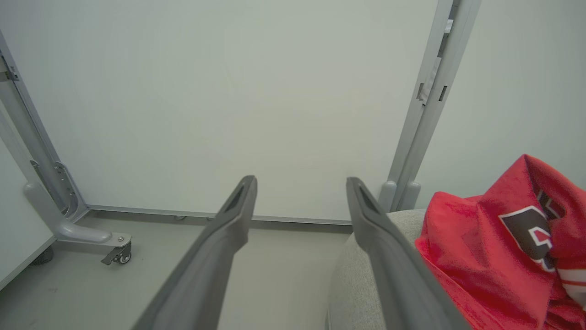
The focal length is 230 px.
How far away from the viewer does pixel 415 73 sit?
502 millimetres

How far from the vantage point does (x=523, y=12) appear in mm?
426

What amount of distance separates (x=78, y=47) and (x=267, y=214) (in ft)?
2.084

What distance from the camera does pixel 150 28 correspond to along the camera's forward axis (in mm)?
464

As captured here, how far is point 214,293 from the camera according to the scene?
65 millimetres

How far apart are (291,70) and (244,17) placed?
14.2cm

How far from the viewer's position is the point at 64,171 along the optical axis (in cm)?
64.6

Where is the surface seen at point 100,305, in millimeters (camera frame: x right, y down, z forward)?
(-476, 352, 529)

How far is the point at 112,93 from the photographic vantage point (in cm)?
53.7

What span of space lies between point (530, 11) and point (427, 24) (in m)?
0.214

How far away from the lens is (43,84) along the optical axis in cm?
52.5

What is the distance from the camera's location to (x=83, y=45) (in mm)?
481

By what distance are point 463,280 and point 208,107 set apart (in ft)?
1.842

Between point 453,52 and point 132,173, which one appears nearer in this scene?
point 453,52

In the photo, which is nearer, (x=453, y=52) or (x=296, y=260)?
(x=453, y=52)

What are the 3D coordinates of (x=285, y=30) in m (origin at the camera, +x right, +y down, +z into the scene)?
(-0.015, -0.281, 0.464)

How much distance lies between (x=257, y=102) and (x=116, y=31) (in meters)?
0.339

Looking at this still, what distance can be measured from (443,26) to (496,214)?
17.46 inches

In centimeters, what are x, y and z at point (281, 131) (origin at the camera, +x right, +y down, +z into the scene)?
(-2.9, -8.3, 57.8)

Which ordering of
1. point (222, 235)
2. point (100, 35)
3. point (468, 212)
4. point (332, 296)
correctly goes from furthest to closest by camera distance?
point (100, 35) → point (332, 296) → point (468, 212) → point (222, 235)

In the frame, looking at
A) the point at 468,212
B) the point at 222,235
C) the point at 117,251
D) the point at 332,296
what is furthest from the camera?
the point at 117,251

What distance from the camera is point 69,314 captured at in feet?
1.658

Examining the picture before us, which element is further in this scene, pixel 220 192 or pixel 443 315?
pixel 220 192
